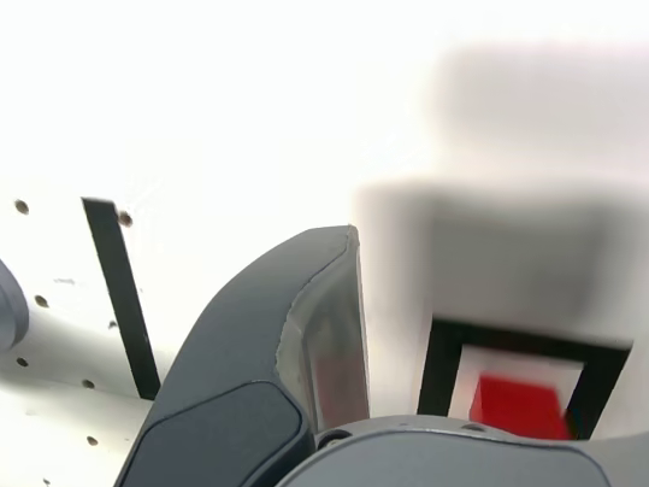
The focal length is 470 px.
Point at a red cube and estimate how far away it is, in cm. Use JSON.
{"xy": [520, 406], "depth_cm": 23.6}
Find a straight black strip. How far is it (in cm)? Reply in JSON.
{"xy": [122, 298], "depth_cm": 28.0}
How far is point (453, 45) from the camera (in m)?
0.177
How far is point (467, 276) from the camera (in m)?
0.226
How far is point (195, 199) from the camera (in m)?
0.235
